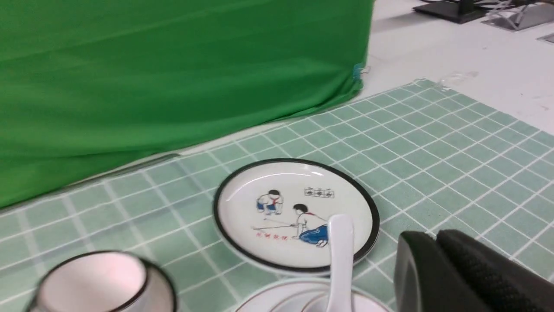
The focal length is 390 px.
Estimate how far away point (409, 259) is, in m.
0.103
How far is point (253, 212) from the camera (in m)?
0.460
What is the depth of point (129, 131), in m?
0.500
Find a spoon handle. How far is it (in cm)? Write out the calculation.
Position in the image: (341, 228)
Edges: (331, 263), (352, 263)
Apparent size = 352 − 331 = 21 px
Real size ≈ 1.5 cm
Distance = focal length × real size ÷ apparent size = 390 × 1.5 ÷ 21 = 27.9 cm
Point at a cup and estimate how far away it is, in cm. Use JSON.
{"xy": [98, 282], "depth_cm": 30.3}
